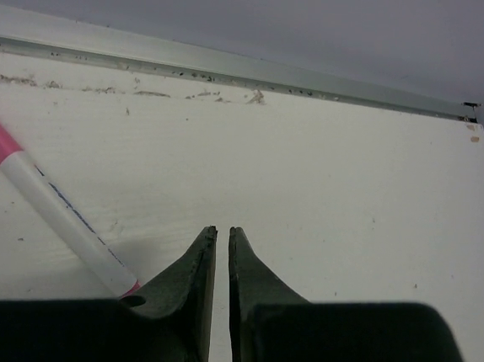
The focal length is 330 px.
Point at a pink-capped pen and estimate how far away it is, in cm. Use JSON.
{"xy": [55, 208], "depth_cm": 16.3}
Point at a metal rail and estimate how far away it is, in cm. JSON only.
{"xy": [223, 65], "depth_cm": 25.6}
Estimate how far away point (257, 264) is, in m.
0.099
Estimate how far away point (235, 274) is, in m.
0.090
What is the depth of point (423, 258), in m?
0.337
